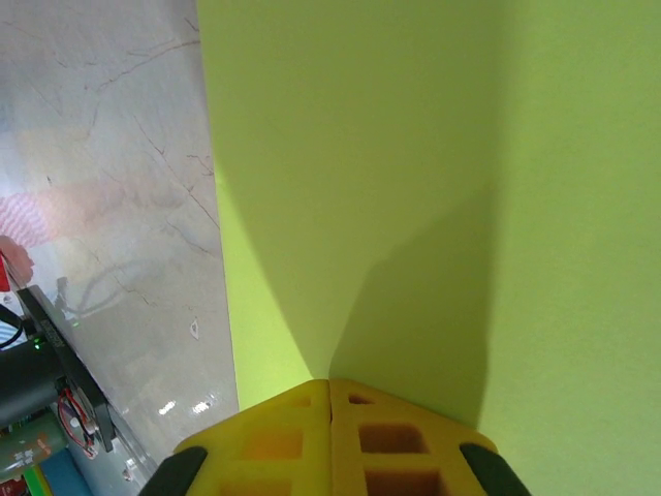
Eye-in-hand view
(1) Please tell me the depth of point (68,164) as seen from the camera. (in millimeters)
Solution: 176 mm
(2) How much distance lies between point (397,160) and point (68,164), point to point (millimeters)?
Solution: 171 mm
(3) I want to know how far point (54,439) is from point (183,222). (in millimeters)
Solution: 767 mm
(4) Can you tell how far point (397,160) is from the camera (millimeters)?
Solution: 60 mm
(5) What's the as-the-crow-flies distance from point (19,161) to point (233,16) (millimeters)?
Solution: 239 mm
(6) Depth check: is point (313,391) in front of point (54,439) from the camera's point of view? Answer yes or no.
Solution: yes
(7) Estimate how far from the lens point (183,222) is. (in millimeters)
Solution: 118 mm
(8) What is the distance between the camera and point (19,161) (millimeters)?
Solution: 243 mm
